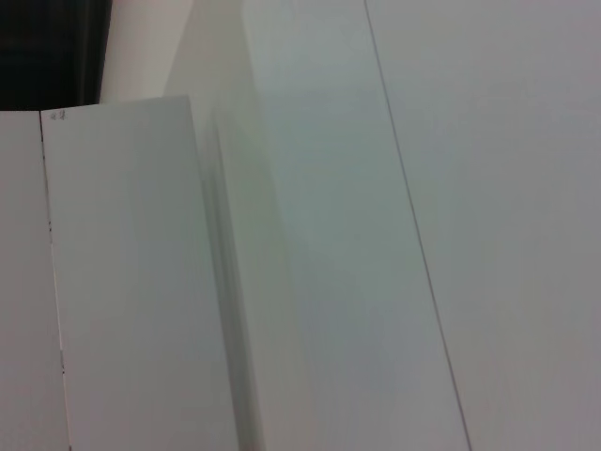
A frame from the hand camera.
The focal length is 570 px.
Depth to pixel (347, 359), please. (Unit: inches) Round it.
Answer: The depth is 32 in.
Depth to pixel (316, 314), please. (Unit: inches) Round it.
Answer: The depth is 36 in.
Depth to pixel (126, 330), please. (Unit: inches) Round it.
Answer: The depth is 54 in.
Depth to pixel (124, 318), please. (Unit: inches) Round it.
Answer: The depth is 54 in.
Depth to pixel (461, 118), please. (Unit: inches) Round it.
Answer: The depth is 22 in.
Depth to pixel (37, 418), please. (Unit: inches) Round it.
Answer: The depth is 51 in.
